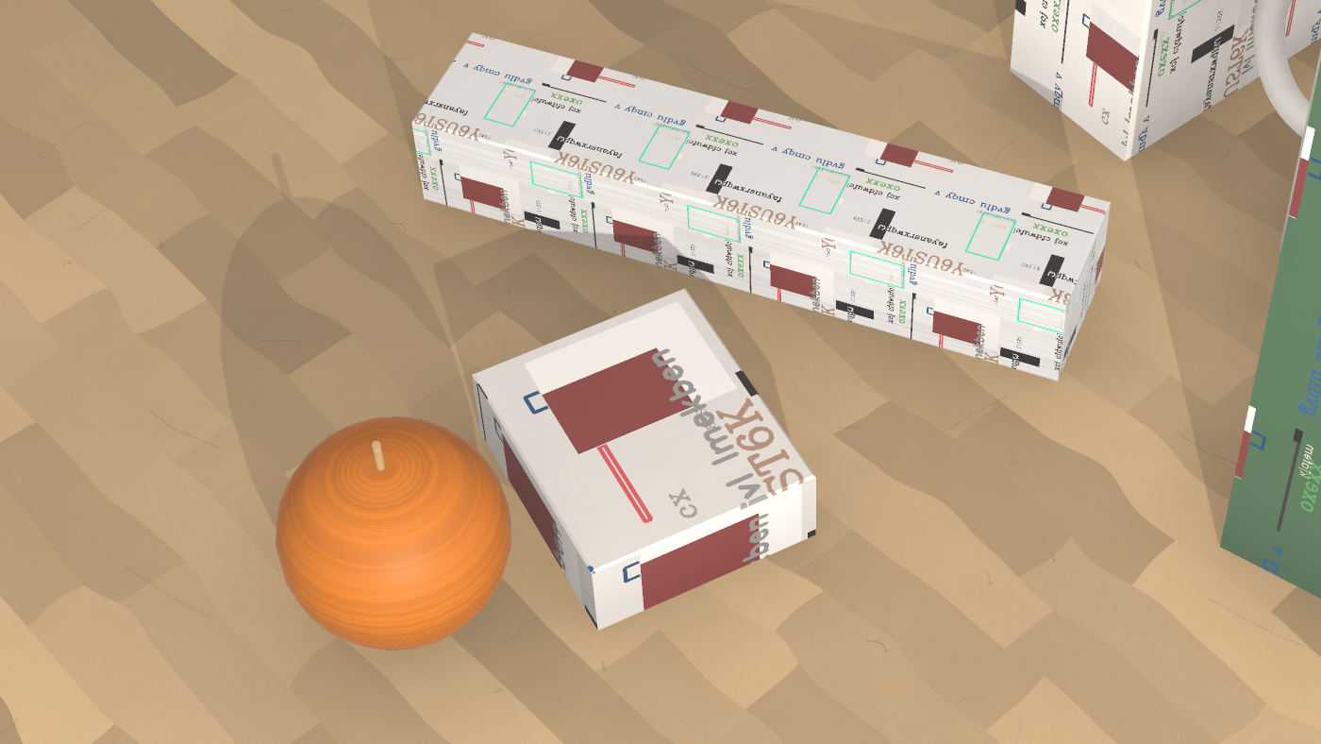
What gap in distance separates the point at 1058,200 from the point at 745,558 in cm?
15.1

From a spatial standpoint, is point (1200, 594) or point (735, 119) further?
point (735, 119)

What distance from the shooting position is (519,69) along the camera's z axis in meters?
0.858

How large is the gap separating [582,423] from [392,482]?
7.4 cm

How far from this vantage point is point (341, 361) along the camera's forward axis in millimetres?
831

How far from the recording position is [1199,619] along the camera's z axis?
754 millimetres

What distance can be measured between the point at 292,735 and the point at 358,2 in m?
0.306

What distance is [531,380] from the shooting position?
78.3cm

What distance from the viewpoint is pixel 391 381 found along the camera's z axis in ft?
2.704

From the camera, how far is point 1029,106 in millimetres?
890

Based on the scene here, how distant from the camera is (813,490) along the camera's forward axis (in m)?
0.761

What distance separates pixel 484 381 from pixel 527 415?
0.75 inches

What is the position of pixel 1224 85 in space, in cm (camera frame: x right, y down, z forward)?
(19.0, -9.6, 88.2)

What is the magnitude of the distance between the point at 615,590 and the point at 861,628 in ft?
0.238

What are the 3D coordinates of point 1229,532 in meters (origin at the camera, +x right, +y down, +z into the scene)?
(0.165, 0.047, 0.762)

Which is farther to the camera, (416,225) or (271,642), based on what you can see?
(416,225)

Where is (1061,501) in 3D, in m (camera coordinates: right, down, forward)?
(0.120, 0.039, 0.783)

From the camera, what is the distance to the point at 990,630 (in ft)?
2.478

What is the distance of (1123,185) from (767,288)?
0.127 m

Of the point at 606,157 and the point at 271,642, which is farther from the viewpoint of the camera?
the point at 606,157

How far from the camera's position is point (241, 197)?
0.878m
